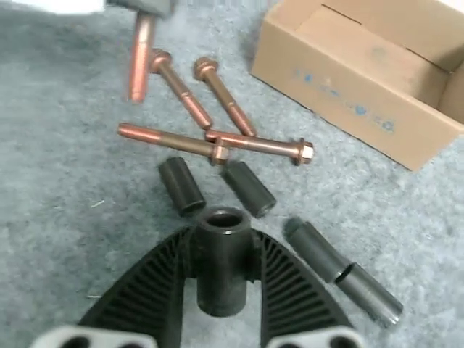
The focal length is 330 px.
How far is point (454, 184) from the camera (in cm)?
25.4
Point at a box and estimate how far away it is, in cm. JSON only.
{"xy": [349, 79], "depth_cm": 22.6}
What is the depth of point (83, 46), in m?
0.26
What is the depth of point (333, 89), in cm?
23.9
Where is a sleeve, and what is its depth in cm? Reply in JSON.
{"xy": [220, 250], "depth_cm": 10.6}
